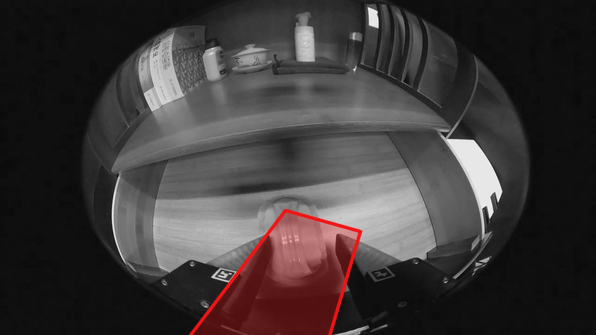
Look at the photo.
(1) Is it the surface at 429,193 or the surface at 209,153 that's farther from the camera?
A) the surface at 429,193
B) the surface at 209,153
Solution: B) the surface at 209,153
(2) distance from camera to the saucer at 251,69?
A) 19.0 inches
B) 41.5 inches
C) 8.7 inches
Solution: C) 8.7 inches
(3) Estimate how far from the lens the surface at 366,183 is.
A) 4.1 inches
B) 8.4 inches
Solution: B) 8.4 inches
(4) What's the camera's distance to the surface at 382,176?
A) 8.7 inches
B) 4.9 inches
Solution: A) 8.7 inches
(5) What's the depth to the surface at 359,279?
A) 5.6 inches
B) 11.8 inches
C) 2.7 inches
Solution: C) 2.7 inches
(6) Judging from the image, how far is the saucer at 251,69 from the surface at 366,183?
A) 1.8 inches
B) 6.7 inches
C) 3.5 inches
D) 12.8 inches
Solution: D) 12.8 inches
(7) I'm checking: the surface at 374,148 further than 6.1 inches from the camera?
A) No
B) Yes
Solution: B) Yes
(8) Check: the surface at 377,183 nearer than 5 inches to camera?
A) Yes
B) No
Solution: B) No
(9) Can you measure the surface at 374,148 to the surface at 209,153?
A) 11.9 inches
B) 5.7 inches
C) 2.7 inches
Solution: A) 11.9 inches
